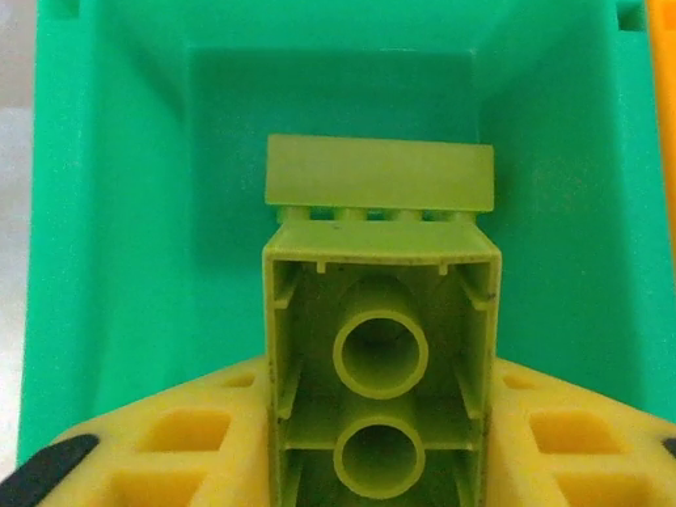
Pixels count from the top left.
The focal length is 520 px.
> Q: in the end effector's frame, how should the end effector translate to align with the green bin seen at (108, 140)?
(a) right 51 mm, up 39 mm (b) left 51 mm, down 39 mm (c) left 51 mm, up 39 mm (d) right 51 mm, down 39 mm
c
